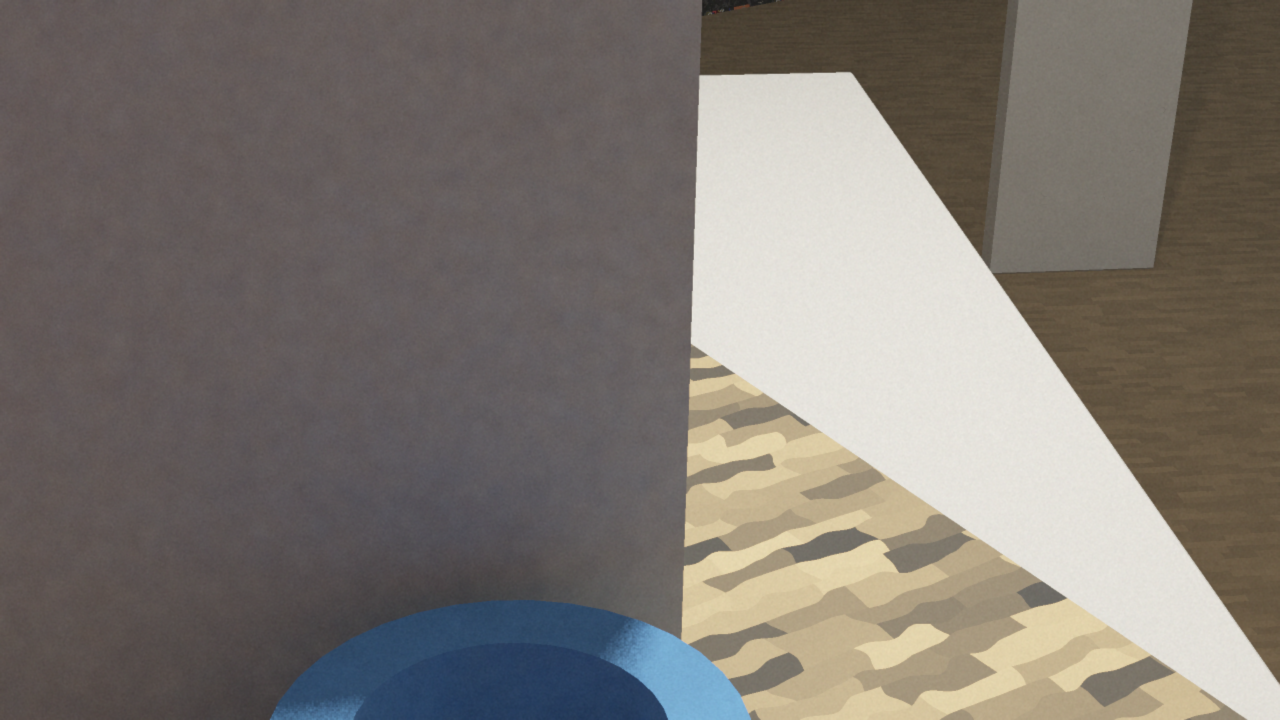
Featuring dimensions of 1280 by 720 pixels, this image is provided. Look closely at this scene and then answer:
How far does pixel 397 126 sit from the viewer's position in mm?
459

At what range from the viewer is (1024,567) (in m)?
0.616

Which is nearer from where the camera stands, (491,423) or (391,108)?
(391,108)

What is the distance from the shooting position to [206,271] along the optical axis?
0.465 meters

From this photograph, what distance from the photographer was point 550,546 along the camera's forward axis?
1.705 ft

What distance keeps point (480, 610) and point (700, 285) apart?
12.82 inches

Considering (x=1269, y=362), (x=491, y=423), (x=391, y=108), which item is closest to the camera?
(x=391, y=108)

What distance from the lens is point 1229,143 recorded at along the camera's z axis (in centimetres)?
310.8

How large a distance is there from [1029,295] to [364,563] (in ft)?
7.029

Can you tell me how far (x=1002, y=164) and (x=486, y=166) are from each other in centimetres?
215.5

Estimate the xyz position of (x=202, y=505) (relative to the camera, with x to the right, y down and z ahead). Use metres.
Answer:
(-0.111, 0.037, 0.492)

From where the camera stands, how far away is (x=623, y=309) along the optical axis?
19.41 inches

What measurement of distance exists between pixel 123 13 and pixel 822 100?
0.627 meters

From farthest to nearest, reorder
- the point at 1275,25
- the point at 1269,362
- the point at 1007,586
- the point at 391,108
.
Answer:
the point at 1275,25
the point at 1269,362
the point at 1007,586
the point at 391,108

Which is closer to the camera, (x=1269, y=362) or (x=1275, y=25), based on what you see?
(x=1269, y=362)

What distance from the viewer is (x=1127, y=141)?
2558 millimetres

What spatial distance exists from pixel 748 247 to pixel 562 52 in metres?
0.390

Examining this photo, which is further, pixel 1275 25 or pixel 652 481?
pixel 1275 25

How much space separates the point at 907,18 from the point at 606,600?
3295 millimetres

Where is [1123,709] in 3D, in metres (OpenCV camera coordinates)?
(0.137, 0.099, 0.549)

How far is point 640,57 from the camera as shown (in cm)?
46.4

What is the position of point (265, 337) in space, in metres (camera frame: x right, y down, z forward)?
(-0.092, -0.006, 0.476)

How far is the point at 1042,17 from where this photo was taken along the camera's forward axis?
2466 millimetres
